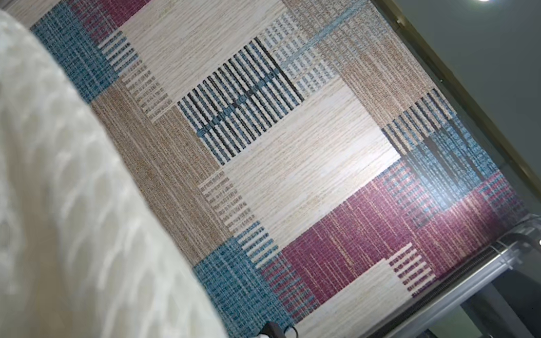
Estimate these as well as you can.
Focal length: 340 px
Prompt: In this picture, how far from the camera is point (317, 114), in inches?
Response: 29.8

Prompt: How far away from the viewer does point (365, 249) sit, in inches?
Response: 31.9

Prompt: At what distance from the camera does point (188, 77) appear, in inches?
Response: 27.3

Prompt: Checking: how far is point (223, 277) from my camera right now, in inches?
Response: 29.8

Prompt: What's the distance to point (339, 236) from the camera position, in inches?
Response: 31.4

